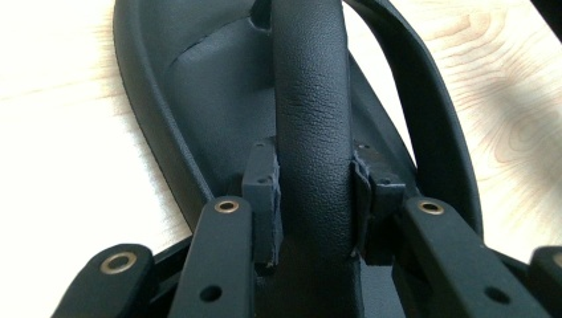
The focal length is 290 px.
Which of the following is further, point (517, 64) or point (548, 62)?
point (548, 62)

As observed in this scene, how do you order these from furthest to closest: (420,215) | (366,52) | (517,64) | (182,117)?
(517,64) > (366,52) > (182,117) > (420,215)

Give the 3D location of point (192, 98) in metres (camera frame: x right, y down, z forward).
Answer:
(-0.031, -0.021, 0.100)

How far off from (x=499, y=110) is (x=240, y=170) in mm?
261

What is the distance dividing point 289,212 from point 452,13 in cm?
30.6

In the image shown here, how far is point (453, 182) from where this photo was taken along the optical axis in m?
0.110

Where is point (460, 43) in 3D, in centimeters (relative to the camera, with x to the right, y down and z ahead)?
(16.8, -10.9, 26.7)

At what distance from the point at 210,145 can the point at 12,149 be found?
0.071 metres

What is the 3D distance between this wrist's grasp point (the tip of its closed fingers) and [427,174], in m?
0.053

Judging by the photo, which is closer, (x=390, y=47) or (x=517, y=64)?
(x=390, y=47)

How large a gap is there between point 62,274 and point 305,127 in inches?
3.63

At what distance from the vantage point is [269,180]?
7.2cm

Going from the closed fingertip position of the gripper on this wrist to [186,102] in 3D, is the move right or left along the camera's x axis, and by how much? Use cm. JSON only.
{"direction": "left", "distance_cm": 4.2}

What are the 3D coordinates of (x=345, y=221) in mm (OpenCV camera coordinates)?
(18, 18, 80)

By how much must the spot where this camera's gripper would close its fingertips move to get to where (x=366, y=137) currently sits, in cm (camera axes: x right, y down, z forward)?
(3.9, -1.5, 5.4)

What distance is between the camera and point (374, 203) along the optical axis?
75 millimetres

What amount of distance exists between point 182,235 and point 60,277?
0.039m

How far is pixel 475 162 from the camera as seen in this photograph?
0.208 m

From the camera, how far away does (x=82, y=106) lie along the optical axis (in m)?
0.114

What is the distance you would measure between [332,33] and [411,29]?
4.2 centimetres

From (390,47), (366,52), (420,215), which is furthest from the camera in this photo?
(366,52)

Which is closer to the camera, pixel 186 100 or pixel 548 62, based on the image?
pixel 186 100

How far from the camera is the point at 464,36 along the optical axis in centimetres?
27.4

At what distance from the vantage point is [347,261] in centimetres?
8.2

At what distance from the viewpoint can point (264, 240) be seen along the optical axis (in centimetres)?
7.6

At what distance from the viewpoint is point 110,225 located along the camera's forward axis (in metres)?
0.104

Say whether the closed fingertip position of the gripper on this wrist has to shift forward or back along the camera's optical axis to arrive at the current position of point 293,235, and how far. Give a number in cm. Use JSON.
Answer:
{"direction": "back", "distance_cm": 3.0}
